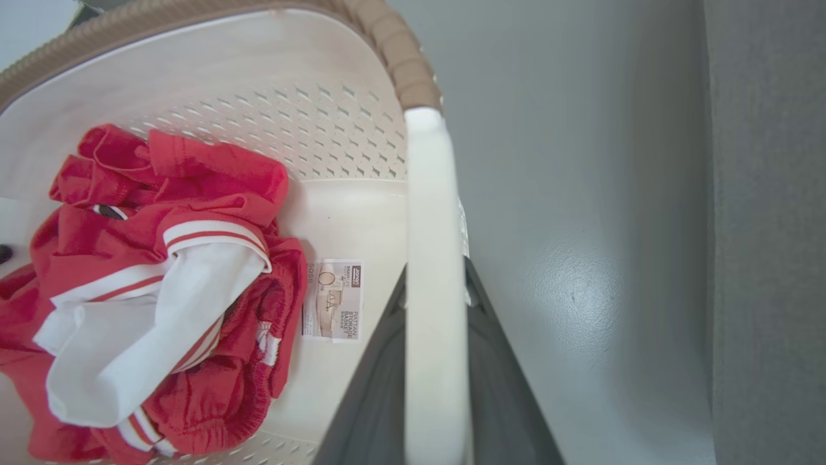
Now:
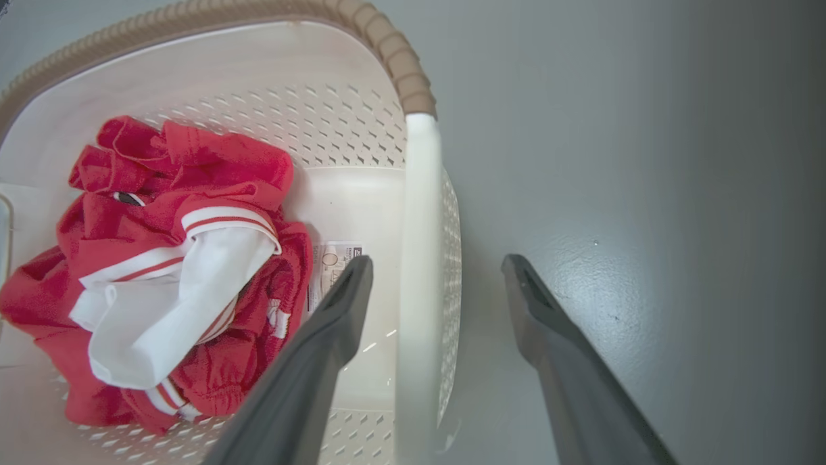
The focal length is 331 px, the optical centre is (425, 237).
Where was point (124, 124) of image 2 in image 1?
[106, 132]
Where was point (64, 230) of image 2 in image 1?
[38, 245]
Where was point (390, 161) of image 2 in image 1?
[392, 172]
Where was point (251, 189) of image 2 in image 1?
[239, 202]
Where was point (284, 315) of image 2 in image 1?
[275, 340]
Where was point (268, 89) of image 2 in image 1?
[261, 95]
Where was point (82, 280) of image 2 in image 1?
[53, 300]
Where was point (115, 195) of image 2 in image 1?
[95, 208]
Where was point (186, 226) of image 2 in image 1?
[167, 241]
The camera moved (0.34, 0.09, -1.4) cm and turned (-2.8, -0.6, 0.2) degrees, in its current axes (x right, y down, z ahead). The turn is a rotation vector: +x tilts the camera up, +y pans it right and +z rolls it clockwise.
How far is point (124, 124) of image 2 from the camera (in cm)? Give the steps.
In image 1: (106, 132)
Lens distortion: too large to triangulate
Depth by eye ≈ 18.2 cm
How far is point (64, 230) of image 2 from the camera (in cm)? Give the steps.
In image 1: (38, 245)
Lens distortion: too large to triangulate
Depth by eye ≈ 18.9 cm
